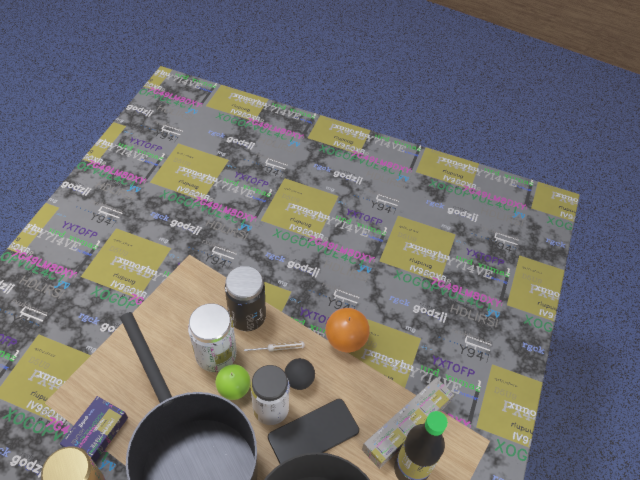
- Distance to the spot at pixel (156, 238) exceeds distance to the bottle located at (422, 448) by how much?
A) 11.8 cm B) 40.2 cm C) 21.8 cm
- B)
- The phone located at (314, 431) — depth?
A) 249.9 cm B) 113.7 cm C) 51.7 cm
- B)
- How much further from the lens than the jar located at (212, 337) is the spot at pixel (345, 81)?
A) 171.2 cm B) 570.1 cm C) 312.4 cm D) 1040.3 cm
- A)
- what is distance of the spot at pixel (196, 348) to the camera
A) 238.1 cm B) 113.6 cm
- B)
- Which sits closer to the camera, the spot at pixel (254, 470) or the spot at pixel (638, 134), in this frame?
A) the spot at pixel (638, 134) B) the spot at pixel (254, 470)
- B)
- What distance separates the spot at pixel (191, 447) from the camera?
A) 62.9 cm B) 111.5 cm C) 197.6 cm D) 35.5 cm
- B)
